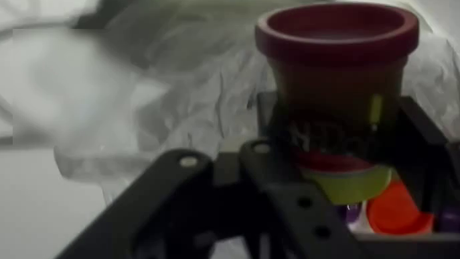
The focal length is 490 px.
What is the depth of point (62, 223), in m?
0.428
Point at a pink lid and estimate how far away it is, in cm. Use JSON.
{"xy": [330, 43], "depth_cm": 13.3}
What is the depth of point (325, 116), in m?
0.142
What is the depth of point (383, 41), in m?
0.134
